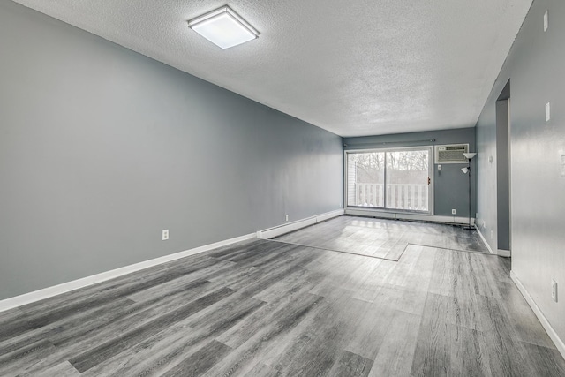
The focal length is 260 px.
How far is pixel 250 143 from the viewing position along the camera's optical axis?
4434mm

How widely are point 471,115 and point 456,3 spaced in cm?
414

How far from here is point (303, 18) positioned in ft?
7.27

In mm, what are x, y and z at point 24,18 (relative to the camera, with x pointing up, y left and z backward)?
(1404, 2128, -2127)

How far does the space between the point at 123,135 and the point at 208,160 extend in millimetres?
1157

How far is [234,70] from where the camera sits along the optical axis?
3277 mm

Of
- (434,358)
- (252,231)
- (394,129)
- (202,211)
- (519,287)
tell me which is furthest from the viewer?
(394,129)

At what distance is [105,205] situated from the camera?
261cm

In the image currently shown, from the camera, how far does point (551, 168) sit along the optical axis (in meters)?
1.67

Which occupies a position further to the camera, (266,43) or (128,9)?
(266,43)

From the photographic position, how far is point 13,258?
81.5 inches

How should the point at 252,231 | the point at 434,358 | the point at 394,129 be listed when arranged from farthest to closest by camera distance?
the point at 394,129 → the point at 252,231 → the point at 434,358

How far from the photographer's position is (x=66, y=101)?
2.36 metres

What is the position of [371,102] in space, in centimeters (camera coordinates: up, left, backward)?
(150, -155, -451)

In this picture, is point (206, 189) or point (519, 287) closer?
point (519, 287)

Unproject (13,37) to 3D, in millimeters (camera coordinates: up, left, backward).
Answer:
(1212, 2158, -2072)

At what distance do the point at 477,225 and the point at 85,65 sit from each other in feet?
23.8

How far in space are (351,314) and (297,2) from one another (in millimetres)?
2481

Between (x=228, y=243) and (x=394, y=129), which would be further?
(x=394, y=129)

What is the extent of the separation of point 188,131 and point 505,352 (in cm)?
364

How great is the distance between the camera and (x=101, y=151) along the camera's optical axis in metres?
2.58

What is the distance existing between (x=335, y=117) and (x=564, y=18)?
426 cm

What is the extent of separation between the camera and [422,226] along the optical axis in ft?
19.9
